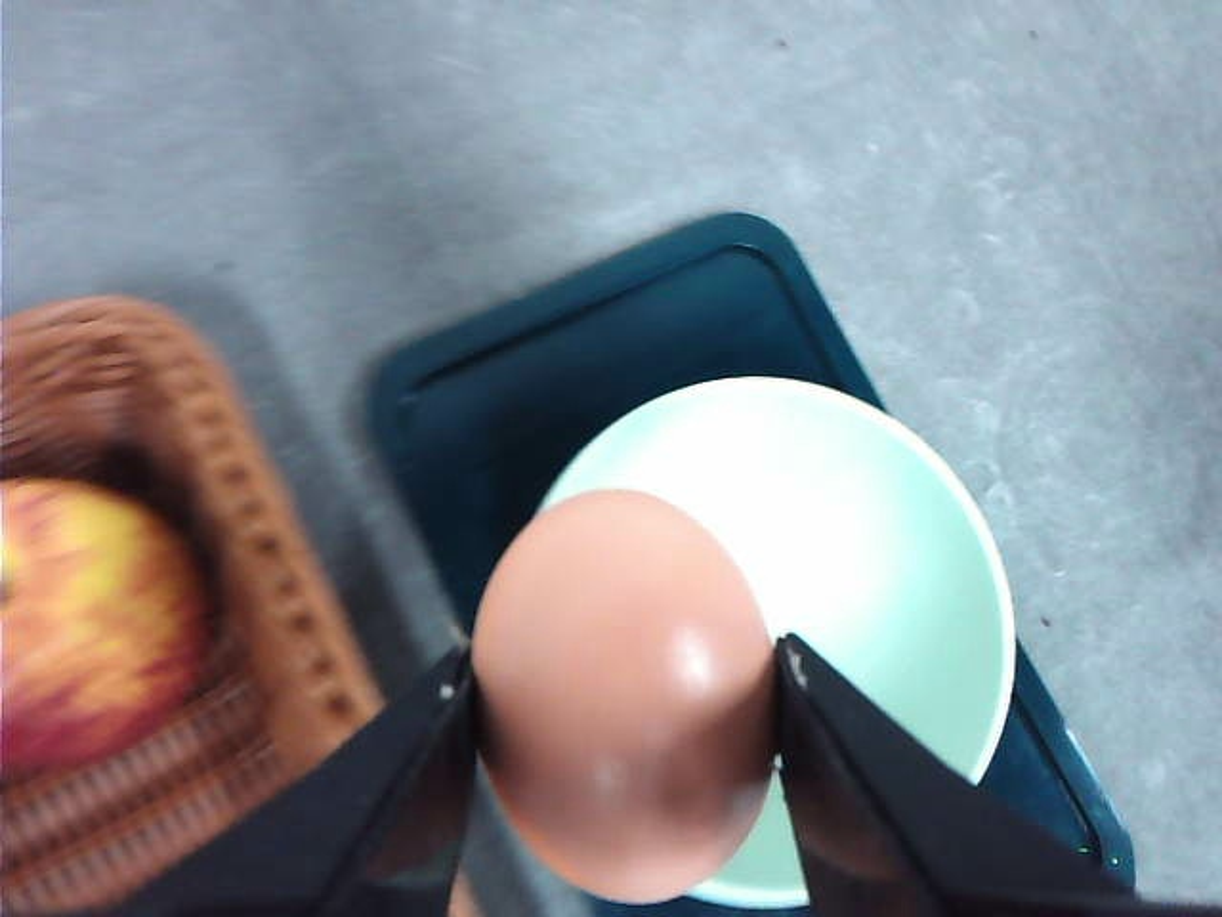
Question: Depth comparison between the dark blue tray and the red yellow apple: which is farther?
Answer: The dark blue tray.

